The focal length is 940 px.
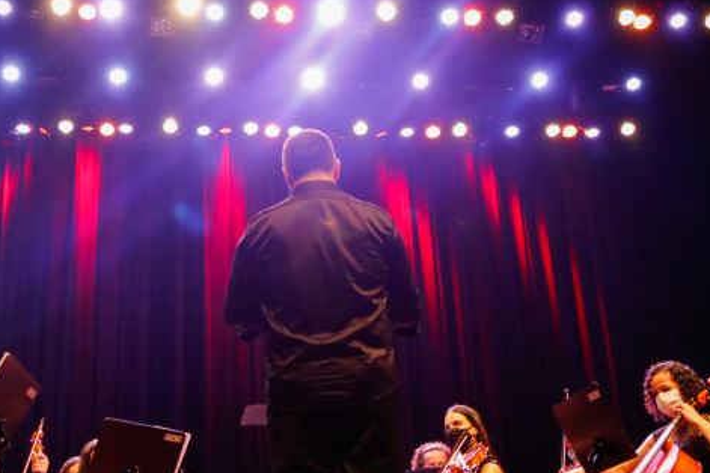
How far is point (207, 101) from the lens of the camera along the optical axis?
32.6 feet

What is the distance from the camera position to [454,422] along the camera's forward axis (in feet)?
21.9

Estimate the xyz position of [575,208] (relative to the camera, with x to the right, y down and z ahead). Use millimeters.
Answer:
(2575, -343, 11445)

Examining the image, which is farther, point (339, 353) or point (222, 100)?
point (222, 100)

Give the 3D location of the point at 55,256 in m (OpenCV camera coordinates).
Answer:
(-3.35, 0.23, 10.33)

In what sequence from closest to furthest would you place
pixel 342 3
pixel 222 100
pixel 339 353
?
pixel 339 353 → pixel 342 3 → pixel 222 100

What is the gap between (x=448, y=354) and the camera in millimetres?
10764

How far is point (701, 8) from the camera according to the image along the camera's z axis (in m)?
8.99

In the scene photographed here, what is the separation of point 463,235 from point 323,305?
8.05 metres

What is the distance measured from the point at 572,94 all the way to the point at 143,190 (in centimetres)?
491

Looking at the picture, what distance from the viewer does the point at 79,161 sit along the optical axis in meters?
10.6

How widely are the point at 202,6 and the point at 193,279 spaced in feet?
11.6

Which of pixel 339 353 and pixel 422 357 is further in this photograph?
pixel 422 357

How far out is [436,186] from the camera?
11.4 meters

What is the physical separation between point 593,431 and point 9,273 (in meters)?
7.25

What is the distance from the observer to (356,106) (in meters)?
10.3

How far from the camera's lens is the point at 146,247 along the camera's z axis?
10.6m

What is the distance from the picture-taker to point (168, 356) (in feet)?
33.8

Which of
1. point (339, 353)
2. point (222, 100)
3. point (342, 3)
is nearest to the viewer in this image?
point (339, 353)

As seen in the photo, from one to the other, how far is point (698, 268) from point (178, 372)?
614 cm

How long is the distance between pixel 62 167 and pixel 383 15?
4.37m

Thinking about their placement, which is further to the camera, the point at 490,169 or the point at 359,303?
the point at 490,169

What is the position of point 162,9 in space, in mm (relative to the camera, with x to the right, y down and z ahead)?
(-1711, -2012, 8158)
